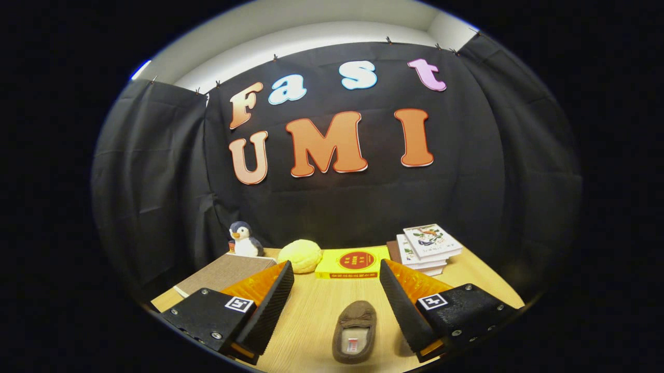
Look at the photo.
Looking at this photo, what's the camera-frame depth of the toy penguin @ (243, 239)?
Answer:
The camera is separated from the toy penguin @ (243, 239) by 61.2 cm.
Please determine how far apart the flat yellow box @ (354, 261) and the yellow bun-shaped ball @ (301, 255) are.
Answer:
The distance of the flat yellow box @ (354, 261) from the yellow bun-shaped ball @ (301, 255) is about 17.9 cm.
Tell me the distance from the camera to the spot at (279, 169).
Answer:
The distance between the lens and the spot at (279, 169) is 79.8 cm.
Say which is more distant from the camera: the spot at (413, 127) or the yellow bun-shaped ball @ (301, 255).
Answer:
Between the spot at (413, 127) and the yellow bun-shaped ball @ (301, 255), the greater distance from the camera belongs to the spot at (413, 127).
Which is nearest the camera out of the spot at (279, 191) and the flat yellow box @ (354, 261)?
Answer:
Of the spot at (279, 191) and the flat yellow box @ (354, 261), the shallower in depth is the flat yellow box @ (354, 261).
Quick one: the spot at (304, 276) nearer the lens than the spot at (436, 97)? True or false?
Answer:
true
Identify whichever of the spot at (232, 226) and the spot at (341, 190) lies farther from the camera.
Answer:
For the spot at (232, 226) versus the spot at (341, 190), the deeper object is the spot at (341, 190).
